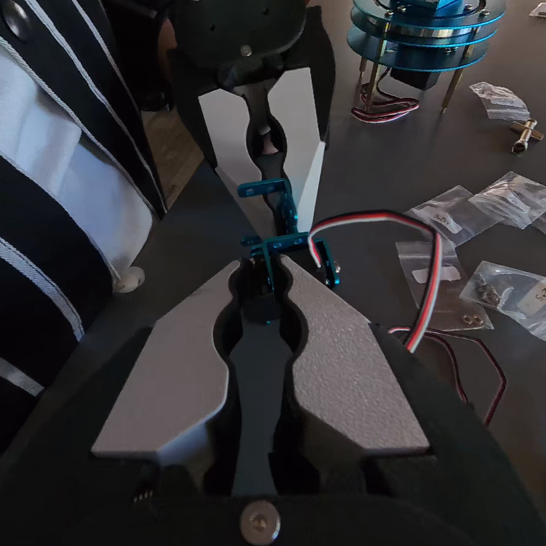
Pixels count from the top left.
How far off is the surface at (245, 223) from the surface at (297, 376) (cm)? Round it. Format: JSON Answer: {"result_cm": 18}
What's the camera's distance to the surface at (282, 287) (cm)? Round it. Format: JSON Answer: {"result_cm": 12}
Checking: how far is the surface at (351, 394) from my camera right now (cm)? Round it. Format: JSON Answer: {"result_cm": 7}
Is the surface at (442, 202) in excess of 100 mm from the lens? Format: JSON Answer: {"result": true}
